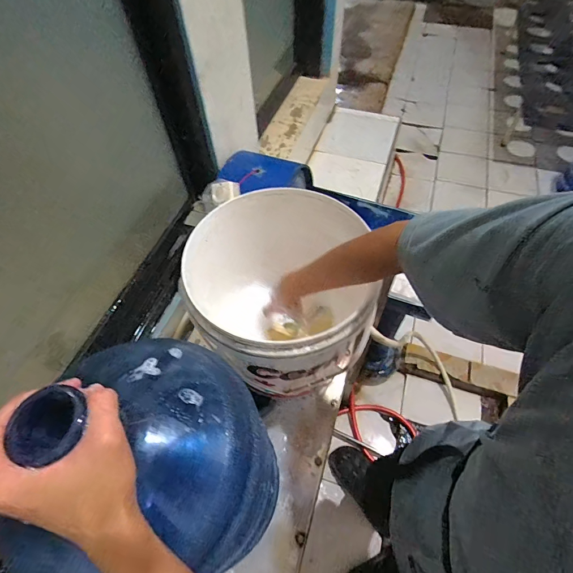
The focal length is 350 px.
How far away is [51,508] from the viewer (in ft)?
0.740

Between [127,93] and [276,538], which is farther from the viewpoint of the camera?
[127,93]

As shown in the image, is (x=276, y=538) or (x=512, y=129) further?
(x=512, y=129)

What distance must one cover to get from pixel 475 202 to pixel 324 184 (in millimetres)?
1075

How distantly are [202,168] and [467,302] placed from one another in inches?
29.44

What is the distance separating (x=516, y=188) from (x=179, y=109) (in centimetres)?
216.1

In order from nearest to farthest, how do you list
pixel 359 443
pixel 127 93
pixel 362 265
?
pixel 362 265 < pixel 127 93 < pixel 359 443

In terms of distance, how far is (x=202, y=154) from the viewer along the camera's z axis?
87.1cm

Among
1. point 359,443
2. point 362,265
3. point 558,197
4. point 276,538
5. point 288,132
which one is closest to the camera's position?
point 558,197

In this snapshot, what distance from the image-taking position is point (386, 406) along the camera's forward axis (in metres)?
1.366

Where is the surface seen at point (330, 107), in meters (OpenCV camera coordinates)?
(0.250, -1.009, 1.953)

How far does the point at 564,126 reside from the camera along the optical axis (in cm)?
200.6

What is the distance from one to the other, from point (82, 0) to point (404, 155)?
81.69 inches

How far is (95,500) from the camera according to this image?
0.235m

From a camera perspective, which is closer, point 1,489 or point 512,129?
point 1,489

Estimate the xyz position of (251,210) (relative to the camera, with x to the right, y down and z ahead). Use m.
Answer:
(-0.065, -0.141, 0.647)

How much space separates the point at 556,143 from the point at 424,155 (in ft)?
2.689

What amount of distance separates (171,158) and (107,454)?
79.4 centimetres

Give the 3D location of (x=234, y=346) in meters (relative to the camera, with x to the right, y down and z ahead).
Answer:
(-0.072, 0.082, 0.478)

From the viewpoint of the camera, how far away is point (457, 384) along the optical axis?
1371mm

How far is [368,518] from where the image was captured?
116.2 centimetres

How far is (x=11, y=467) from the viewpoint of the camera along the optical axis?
22.3 cm

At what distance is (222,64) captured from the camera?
792mm
